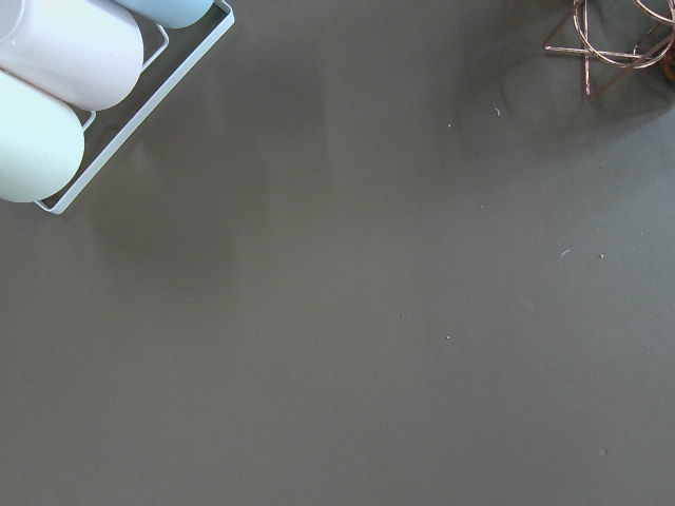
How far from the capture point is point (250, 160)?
41.4 cm

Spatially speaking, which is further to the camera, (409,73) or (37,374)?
(409,73)

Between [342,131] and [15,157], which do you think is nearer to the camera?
[15,157]

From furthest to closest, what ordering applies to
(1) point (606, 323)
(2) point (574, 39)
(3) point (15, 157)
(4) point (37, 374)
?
1. (2) point (574, 39)
2. (1) point (606, 323)
3. (4) point (37, 374)
4. (3) point (15, 157)

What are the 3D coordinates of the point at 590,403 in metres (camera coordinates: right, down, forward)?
(0.211, 0.123, 0.409)

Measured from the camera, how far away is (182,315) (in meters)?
0.396

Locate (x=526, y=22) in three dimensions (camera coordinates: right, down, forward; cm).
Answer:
(17.1, -21.2, 44.4)

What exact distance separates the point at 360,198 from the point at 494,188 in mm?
117

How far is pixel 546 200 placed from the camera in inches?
16.79

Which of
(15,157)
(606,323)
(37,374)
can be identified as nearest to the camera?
(15,157)

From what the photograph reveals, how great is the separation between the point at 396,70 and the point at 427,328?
226mm

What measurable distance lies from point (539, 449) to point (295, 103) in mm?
354

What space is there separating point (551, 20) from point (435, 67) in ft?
0.392

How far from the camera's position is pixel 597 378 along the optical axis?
1.351 feet

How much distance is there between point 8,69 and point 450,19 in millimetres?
347

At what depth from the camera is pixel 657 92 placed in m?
0.445

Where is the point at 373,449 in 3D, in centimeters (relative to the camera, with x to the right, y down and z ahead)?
(2.9, 15.5, 39.3)

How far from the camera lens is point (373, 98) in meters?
0.427

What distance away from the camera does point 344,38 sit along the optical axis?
1.414ft

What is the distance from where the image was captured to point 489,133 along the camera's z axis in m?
0.430

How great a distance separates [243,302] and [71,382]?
14.6 centimetres

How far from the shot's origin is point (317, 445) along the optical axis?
1.283 feet

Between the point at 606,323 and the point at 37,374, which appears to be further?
the point at 606,323
